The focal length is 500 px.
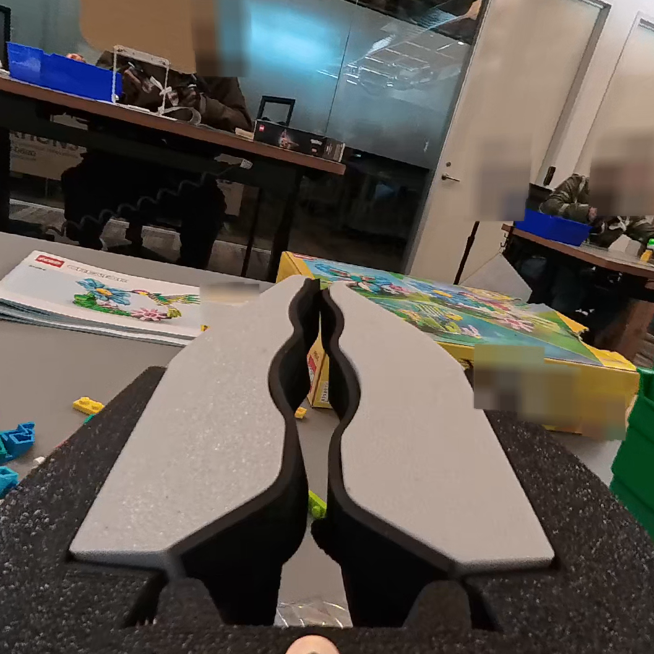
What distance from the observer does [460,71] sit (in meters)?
3.798

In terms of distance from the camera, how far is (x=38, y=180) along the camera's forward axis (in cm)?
348.3

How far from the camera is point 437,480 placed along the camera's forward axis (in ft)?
0.242

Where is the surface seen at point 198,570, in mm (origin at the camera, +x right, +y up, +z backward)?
(-17, -31, -63)

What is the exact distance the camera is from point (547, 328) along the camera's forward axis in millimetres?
441

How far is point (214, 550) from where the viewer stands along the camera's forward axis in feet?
0.211

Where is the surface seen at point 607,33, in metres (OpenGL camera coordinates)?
(2.142, 2.271, -3.862)

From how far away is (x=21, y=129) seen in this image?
55.67 inches

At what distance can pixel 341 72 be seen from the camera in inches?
143.04

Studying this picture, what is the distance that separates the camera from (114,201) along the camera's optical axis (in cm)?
153.4

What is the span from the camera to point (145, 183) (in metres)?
1.559

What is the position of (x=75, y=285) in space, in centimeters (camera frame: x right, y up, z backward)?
(-20.8, 3.5, -40.3)
